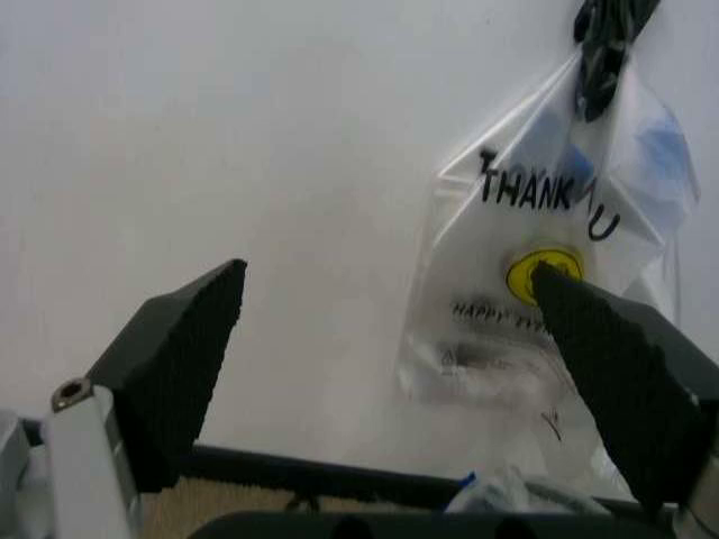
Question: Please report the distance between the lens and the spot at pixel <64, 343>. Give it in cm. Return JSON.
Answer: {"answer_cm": 48.3}

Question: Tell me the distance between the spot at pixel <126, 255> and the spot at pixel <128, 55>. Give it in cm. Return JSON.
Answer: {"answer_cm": 17.6}

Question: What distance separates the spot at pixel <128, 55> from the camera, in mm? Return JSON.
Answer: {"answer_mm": 374}

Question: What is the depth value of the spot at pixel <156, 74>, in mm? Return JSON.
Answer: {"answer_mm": 381}

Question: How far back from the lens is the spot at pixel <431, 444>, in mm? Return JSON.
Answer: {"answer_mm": 581}

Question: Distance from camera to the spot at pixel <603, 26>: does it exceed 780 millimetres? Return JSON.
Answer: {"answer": false}

